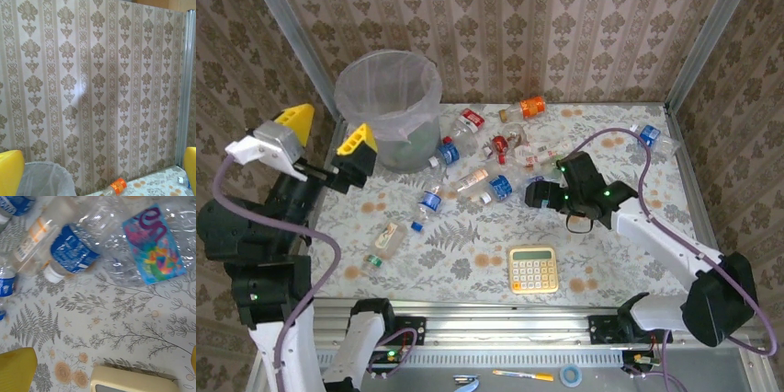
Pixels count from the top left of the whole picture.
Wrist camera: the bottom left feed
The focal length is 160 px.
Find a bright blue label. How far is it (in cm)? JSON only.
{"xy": [154, 245], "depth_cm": 17.4}
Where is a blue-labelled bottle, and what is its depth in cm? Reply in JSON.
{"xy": [72, 249], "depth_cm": 21.6}
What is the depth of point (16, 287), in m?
0.36
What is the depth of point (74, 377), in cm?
27.9
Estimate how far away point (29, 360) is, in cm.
8.7
